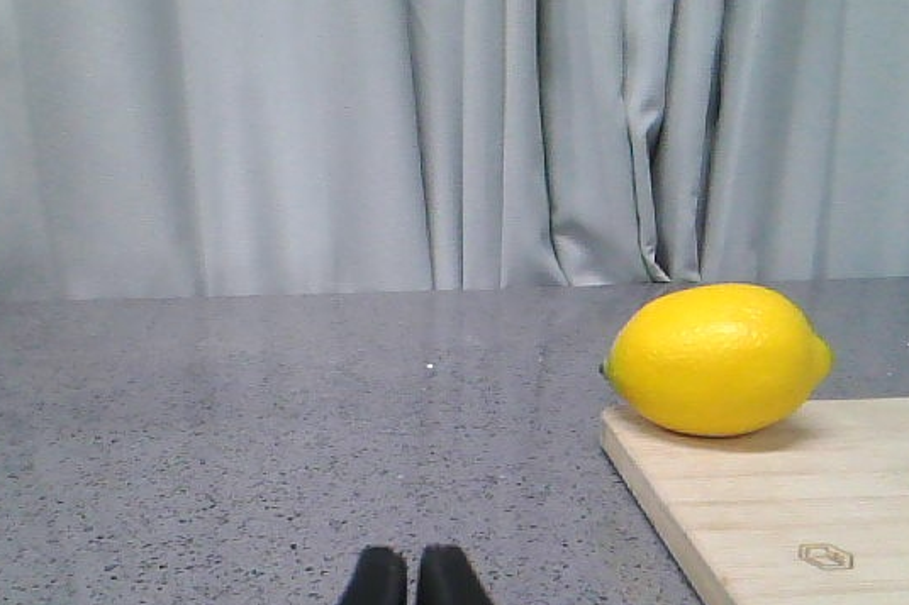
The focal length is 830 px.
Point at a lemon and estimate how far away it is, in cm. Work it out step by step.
Pixel: (718, 358)
Edge pixels: (654, 423), (783, 295)
Size in pixels = sqrt((783 - 654)^2 + (423 - 295)^2) = 182 px
Physical size ≈ 7.5 cm
Distance = focal length * physical size / size in pixels = 830 * 7.5 / 182 = 34.2 cm
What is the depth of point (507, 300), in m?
0.681
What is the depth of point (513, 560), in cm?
31.7
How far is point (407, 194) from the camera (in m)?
0.696
